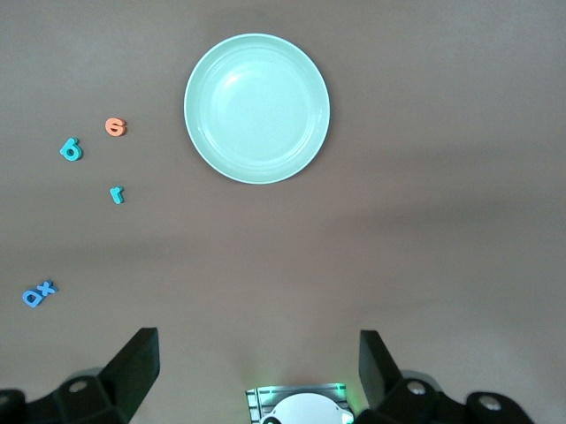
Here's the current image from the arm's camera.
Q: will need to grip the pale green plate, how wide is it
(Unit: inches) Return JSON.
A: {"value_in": 7.8}
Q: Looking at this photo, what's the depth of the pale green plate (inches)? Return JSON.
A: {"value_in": 19.1}
